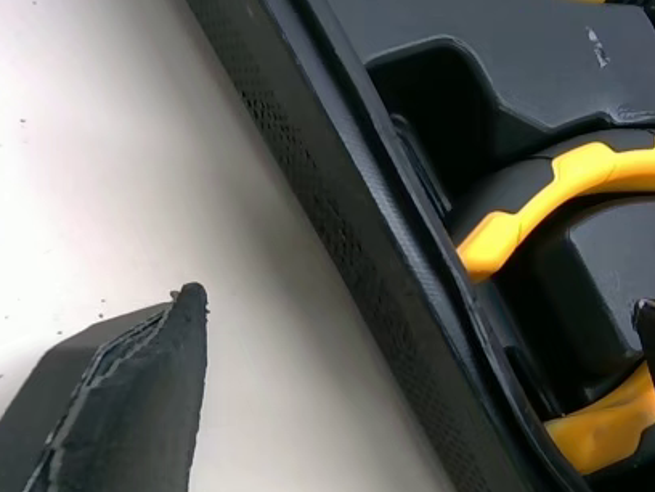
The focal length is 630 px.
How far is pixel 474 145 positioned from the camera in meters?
0.11

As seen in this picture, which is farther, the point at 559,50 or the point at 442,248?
the point at 559,50

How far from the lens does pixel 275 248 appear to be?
0.11 m

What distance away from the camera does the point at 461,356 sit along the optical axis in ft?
0.29

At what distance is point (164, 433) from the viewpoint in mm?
81

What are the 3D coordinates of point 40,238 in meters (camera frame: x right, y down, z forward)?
(-0.043, -0.001, 0.101)

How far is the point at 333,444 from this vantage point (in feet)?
0.35

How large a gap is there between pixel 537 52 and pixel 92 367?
0.09 meters

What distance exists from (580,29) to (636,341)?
0.06 m

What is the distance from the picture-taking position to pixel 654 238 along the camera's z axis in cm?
11.5

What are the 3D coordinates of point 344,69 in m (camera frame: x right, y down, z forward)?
(0.003, -0.025, 0.091)

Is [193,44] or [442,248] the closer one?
[442,248]

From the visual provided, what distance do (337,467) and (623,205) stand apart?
0.07 metres

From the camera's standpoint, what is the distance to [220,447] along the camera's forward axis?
0.328 feet

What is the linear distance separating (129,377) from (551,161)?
7.5cm

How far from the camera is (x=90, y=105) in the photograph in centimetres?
10.9

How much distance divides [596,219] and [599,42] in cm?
3.7

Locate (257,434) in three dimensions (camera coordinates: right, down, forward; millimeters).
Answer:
(-11, 31, 102)

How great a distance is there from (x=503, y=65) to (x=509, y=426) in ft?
0.20

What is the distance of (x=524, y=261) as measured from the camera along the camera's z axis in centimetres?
11.2
